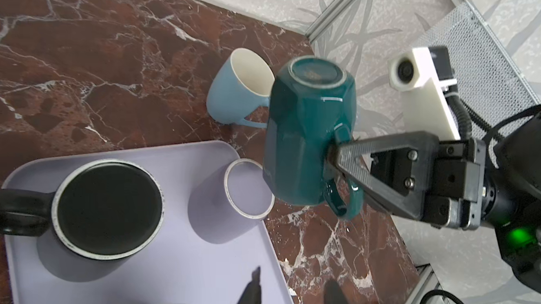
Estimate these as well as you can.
**If a fog effect that thickens with distance were added to this image, which of the light blue mug @ (241, 87) or the dark teal mug @ (314, 90) would look more washed out?**
The light blue mug

**Suppose the light blue mug @ (241, 87) is slid to the right in the camera's view while the gripper stays still. Relative to the gripper, is the light blue mug @ (241, 87) moving away from it or toward it?**
Toward it

**Stretching a string straight from the camera to each, which of the light blue mug @ (241, 87) or the dark teal mug @ (314, 90) needs less string?**
The dark teal mug

